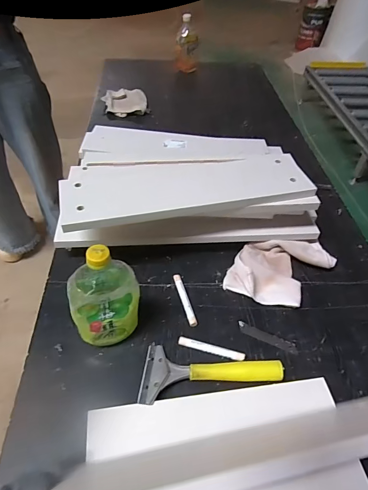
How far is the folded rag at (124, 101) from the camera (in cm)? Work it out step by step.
Opposite edges: (104, 105), (147, 100)
Real size: about 14.3 cm
Size in the image = sqrt((147 - 104)^2 + (105 - 100)^2) = 43 px
Focal length: about 330 px
Depth = focal length * real size / size in the image = 330 * 14.3 / 43 = 109.7 cm
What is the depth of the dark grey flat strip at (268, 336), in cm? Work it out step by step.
Opposite edges: (238, 325), (298, 351)
Real size: about 10.9 cm
Size in the image = sqrt((298 - 238)^2 + (351 - 325)^2) = 65 px
Depth = focal length * real size / size in the image = 330 * 10.9 / 65 = 55.3 cm
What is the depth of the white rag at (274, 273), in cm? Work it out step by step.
Opposite edges: (234, 260), (335, 266)
Real size: about 19.8 cm
Size in the image = sqrt((335 - 234)^2 + (266 - 260)^2) = 101 px
Depth = focal length * real size / size in the image = 330 * 19.8 / 101 = 64.7 cm
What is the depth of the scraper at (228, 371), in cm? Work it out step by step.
Opposite edges: (145, 361), (283, 379)
Real size: about 20.8 cm
Size in the image = sqrt((283 - 145)^2 + (379 - 361)^2) = 139 px
Depth = focal length * real size / size in the image = 330 * 20.8 / 139 = 49.4 cm
